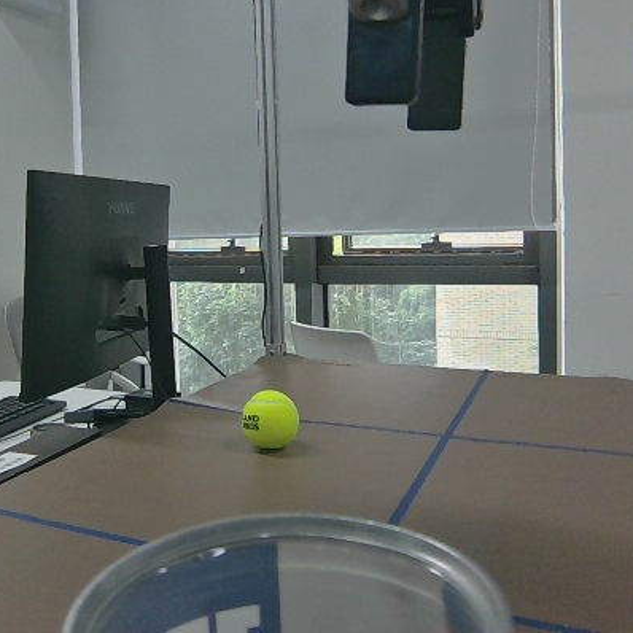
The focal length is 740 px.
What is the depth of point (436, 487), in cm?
73.9
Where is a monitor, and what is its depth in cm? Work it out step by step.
Position in the image: (97, 231)
Edge pixels: (98, 374), (104, 179)
Span in pixels = sqrt((104 - 98)^2 + (374 - 179)^2) = 195 px
Physical span ≈ 31.2 cm
Depth = focal length * physical span / span in pixels = 740 * 31.2 / 195 = 118.4 cm
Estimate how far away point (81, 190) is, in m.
1.110
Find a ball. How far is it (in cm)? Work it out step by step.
Position in the image: (271, 419)
Edge pixels: (270, 390), (270, 449)
Span in pixels = 449 - 390 = 59 px
Physical span ≈ 6.9 cm
Depth = focal length * physical span / span in pixels = 740 * 6.9 / 59 = 86.5 cm
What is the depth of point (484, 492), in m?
0.727
